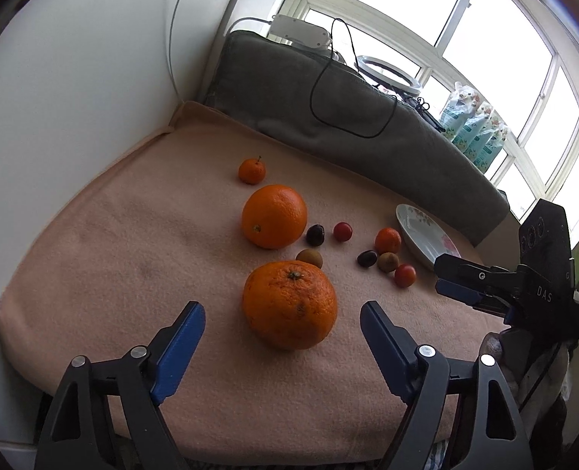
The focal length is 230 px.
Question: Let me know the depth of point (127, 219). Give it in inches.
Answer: 7.4

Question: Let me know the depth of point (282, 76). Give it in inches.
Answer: 13.8

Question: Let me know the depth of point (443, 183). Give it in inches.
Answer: 17.6

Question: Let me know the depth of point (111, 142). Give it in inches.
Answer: 7.9

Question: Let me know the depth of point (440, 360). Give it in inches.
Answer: 2.4

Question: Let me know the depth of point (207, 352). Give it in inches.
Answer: 5.6

